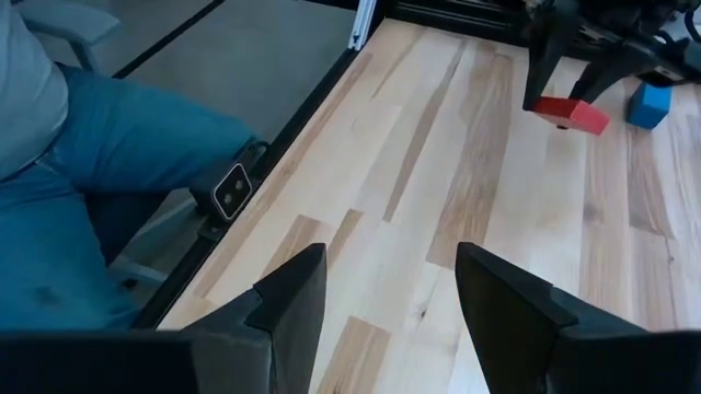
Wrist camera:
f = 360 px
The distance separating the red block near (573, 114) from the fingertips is 22.6 cm.
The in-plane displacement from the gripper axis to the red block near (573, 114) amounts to 14.9 cm right and 2.4 cm up.
